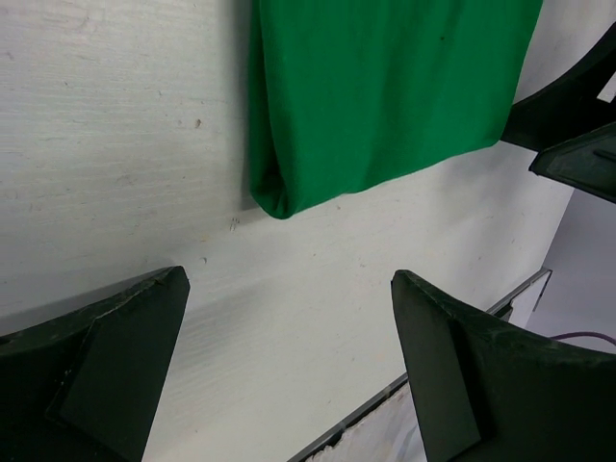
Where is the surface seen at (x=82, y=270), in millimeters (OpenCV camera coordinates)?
(-73, 12, 125)

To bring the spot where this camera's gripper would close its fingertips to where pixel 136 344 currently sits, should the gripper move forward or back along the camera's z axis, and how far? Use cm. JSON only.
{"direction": "back", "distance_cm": 4.1}

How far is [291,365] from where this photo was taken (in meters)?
0.234

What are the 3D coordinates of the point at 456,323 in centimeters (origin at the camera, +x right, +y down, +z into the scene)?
(3.7, 2.1, 9.0)

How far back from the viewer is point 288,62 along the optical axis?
5.09 inches

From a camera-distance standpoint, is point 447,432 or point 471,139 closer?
point 447,432

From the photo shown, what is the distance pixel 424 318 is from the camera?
110 millimetres

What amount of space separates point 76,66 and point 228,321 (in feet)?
0.399

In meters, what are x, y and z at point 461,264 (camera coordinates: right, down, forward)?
(0.160, 0.029, 0.374)

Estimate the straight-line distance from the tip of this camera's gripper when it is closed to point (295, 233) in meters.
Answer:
0.045

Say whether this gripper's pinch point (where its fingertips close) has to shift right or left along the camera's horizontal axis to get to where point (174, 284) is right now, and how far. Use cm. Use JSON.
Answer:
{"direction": "left", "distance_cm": 4.2}

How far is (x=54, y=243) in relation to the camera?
11.6cm

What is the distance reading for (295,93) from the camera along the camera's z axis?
0.135m

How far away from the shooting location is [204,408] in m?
0.194

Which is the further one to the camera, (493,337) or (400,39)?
(400,39)

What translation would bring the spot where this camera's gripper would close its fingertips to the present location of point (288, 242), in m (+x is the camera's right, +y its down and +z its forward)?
(-0.001, -0.013, 0.040)

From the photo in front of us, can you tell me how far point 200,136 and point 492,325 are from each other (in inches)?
4.33

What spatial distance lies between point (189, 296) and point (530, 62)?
1.059 feet

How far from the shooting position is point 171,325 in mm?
138

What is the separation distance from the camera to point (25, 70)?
96mm

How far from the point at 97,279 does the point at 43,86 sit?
6.3cm

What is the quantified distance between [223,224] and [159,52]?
0.068m

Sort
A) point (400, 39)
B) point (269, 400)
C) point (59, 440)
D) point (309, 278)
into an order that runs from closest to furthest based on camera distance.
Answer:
point (59, 440) → point (400, 39) → point (309, 278) → point (269, 400)

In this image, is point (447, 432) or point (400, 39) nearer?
point (447, 432)

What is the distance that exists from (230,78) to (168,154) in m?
0.035

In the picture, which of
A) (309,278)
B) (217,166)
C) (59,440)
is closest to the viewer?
(59,440)

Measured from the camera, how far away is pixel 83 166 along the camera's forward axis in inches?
4.48
